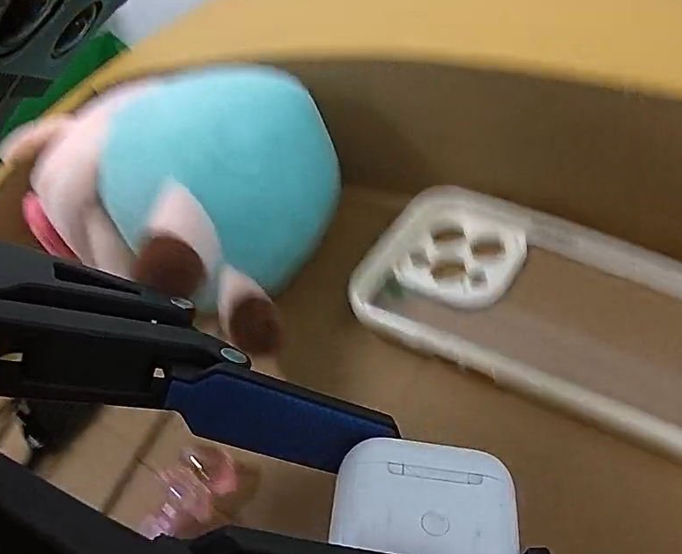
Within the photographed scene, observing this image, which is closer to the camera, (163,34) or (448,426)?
(448,426)

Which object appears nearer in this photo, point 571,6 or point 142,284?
point 142,284

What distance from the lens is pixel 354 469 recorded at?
4.53 inches

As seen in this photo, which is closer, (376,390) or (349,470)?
(349,470)

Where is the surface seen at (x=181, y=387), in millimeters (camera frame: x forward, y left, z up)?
(116, 36, -23)

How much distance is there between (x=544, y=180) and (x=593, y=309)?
0.06 meters

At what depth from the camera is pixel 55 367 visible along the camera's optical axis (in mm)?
104

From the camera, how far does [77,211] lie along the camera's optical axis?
0.712 feet

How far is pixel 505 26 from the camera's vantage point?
419 mm

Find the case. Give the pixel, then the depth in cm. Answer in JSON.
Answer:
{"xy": [425, 521], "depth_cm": 10.2}

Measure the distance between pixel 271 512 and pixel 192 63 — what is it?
22.8 cm

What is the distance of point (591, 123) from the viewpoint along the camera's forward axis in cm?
17.6

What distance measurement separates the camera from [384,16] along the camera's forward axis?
49.9 cm

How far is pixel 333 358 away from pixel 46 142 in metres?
0.19

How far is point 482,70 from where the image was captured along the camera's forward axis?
0.612 feet

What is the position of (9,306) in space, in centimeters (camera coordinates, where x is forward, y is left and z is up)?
(10.1, 7.1, -0.2)

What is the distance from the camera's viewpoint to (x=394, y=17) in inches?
19.31

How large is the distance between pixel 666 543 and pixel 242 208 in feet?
0.57
